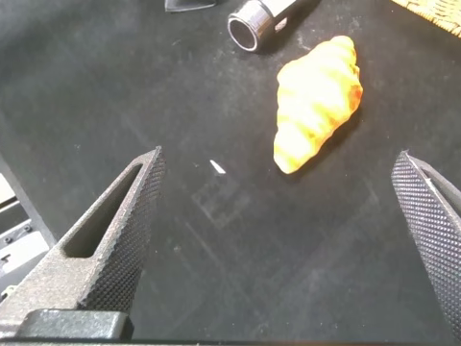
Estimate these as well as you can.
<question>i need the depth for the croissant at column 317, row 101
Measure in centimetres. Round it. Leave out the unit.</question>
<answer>29</answer>
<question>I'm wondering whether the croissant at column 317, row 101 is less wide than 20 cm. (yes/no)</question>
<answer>Yes.</answer>
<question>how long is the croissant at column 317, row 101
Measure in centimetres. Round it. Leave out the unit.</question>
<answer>12</answer>
